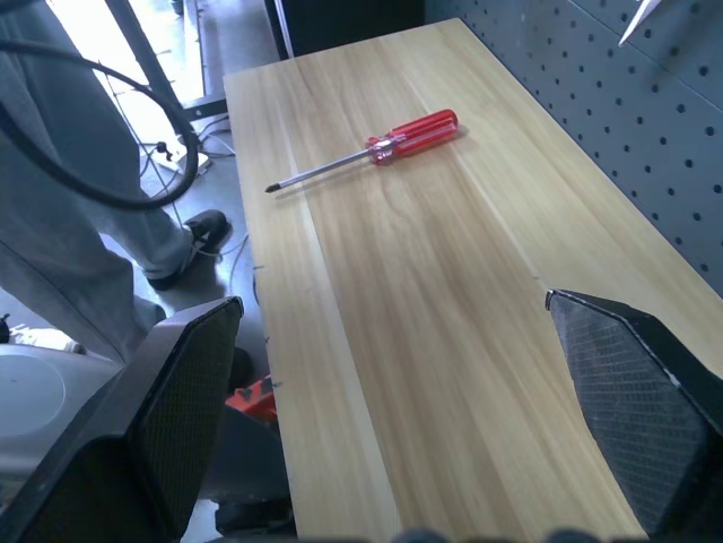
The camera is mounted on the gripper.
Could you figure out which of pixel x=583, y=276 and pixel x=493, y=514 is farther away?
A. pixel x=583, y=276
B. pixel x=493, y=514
A
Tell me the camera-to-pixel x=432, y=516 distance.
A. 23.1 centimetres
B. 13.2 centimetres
A
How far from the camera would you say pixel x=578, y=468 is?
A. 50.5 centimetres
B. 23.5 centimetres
B
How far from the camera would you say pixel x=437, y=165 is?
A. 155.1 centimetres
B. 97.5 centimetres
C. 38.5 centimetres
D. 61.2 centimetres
C
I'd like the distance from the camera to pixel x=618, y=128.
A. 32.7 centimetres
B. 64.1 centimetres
A
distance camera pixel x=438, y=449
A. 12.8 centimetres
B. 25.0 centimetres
B
